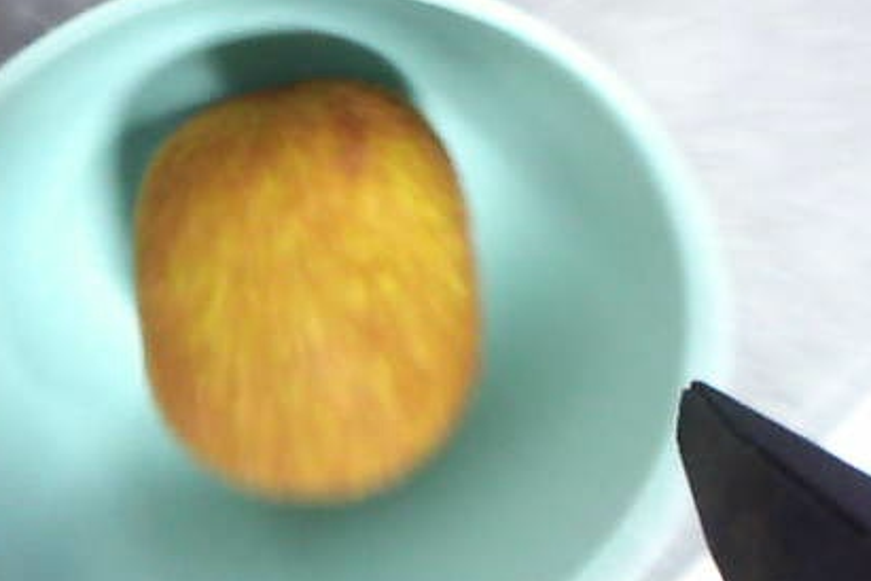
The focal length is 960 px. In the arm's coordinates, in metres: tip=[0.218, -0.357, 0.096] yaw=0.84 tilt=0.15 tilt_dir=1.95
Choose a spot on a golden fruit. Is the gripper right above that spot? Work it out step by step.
Golden fruit: pixel (308, 289)
Spot straight below the gripper: (323, 340)
Error right in the picture: about -0.002 m
Error up in the picture: about 0.008 m
Picture right, in the arm's axes = (cos(yaw), sin(yaw)) = (cos(0.84), sin(0.84)) = (0.667, 0.745)
Picture up, in the arm's axes = (-sin(yaw), cos(yaw)) = (-0.745, 0.667)
Move = error right * picture right + error up * picture up = -0.002 * (0.667, 0.745) + 0.008 * (-0.745, 0.667) = (-0.007, 0.004) m
New position = tip + move = (0.218, -0.357) + (-0.007, 0.004) = (0.211, -0.353) m
Distance to move = sqrt((-0.007)^2 + 0.004^2) = 0.008 m
Lined up (within 0.02 m)? 0.008 < 0.02, so yes
